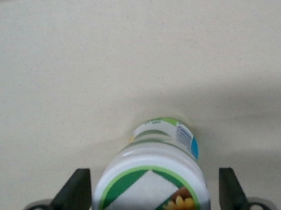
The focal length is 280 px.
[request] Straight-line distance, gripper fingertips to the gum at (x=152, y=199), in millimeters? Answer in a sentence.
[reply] The gum at (x=152, y=199) sits 26mm from the gripper's fingertips.
